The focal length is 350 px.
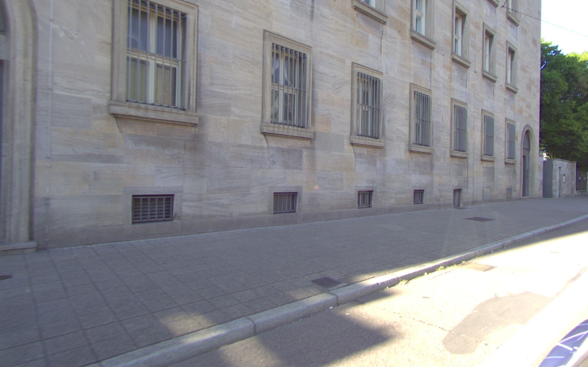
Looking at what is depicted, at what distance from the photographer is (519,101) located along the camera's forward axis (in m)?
20.5

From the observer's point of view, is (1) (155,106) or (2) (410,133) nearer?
(1) (155,106)

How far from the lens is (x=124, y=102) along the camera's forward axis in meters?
6.17

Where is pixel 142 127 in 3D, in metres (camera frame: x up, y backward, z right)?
(1.03, -6.52, -2.89)

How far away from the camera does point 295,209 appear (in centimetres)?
927

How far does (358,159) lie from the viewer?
35.5 ft

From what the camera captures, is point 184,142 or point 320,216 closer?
point 184,142

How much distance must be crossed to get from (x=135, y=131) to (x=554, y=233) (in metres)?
11.2

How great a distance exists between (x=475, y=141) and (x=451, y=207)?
3937 mm

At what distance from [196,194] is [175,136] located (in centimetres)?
123

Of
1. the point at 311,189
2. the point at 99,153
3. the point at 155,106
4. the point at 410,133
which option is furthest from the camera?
the point at 410,133

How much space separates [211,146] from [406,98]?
26.5 ft

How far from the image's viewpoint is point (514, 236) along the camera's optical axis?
864cm

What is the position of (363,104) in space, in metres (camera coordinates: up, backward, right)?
(2.51, -11.38, 2.31)

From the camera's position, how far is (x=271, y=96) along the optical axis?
8475mm

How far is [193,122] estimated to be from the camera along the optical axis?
23.4ft

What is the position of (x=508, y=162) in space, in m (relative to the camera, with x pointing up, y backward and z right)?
(1.12, -19.40, 11.93)

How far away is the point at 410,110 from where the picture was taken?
41.9 feet

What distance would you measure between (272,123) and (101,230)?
429 cm

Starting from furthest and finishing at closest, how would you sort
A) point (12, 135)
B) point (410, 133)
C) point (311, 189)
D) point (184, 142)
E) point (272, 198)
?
point (410, 133)
point (311, 189)
point (272, 198)
point (184, 142)
point (12, 135)

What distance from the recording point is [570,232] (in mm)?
10090

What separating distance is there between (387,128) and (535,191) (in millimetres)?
16951

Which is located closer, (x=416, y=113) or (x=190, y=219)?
(x=190, y=219)
